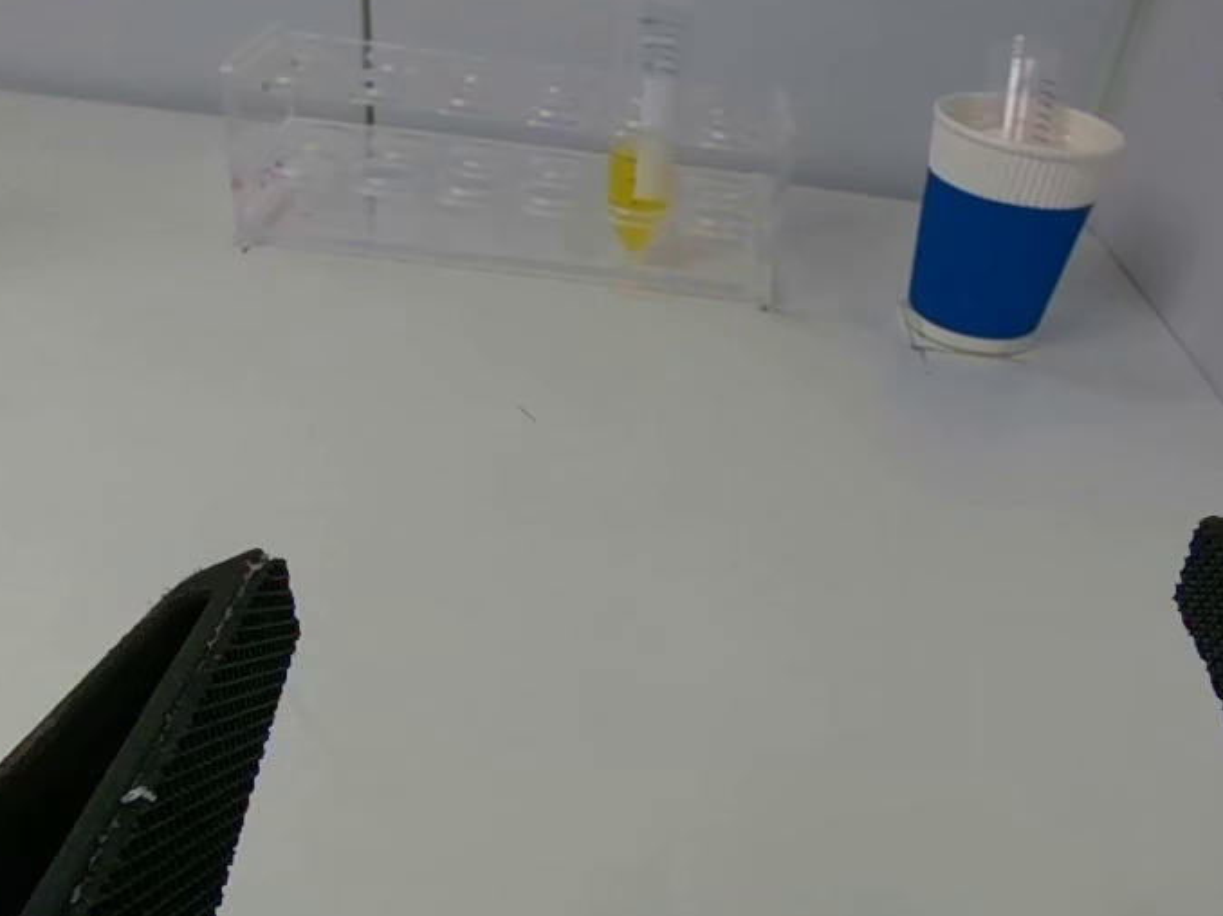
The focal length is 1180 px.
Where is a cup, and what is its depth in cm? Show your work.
Position in the image: (1009, 190)
Endpoints: (984, 352), (1025, 141)
Size in the image = √((1025 - 984)² + (352 - 141)²) = 215 px
True size ≈ 8.8 cm
Distance = focal length × true size / size in the image = 1180 × 8.8 / 215 = 48.3 cm
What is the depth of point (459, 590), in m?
0.343
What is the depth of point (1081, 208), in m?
0.469
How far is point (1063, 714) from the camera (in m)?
0.331
